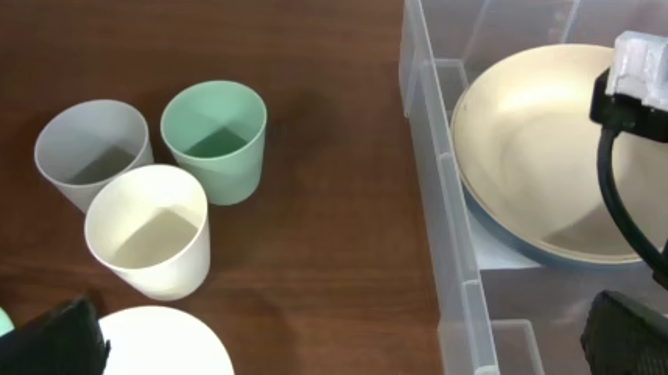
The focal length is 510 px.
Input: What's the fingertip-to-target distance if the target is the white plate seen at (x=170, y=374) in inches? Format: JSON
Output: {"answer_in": 11.4}
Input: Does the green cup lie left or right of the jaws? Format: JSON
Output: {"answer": "left"}
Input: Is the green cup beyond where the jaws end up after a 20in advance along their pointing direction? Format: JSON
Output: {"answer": false}
